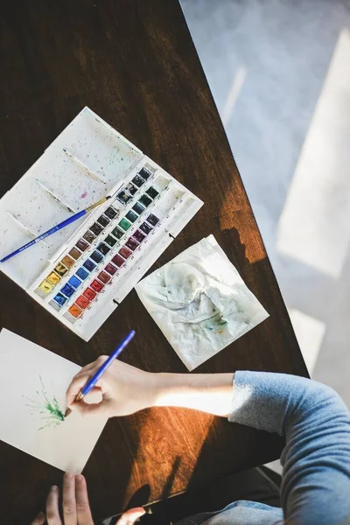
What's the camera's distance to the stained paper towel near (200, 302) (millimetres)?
1230
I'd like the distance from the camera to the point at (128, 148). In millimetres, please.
1256
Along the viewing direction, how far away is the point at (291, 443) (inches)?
45.2
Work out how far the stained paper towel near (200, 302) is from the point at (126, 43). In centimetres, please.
41.2
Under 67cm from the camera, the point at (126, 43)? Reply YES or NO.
NO
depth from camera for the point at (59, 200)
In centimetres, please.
123.5
